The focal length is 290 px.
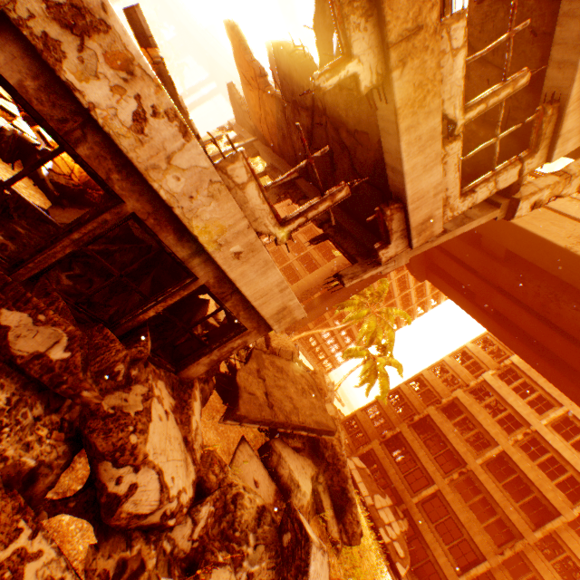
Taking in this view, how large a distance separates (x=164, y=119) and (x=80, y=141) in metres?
0.84

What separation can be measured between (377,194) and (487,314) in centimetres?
2213

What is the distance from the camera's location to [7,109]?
5766mm

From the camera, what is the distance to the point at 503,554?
1988cm

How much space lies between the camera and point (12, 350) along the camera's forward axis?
2.75 m

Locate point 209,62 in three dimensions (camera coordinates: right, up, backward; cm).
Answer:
(-1817, 5163, -6569)

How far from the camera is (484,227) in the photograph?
17344 millimetres

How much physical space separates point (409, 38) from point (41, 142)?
7288mm

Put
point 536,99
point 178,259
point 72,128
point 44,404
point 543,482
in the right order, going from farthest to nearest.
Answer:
1. point 543,482
2. point 536,99
3. point 178,259
4. point 44,404
5. point 72,128

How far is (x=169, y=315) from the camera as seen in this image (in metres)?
4.58

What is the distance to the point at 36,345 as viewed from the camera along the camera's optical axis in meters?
2.78

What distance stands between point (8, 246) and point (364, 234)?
6.08m

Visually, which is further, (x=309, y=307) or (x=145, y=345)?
(x=309, y=307)

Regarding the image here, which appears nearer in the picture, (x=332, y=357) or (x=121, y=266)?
(x=121, y=266)

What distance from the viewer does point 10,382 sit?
108 inches

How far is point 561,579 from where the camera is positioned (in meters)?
21.5

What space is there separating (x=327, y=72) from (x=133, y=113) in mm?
2114

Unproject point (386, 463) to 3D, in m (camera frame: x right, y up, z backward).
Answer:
(8.50, -15.28, -25.53)

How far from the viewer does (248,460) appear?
6.86 m

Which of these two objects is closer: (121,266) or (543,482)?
(121,266)

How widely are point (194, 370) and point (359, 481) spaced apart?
2240 cm

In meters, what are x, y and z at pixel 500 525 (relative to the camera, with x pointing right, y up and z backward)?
(19.47, -21.73, -26.80)

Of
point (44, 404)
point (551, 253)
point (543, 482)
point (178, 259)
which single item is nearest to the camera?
point (44, 404)
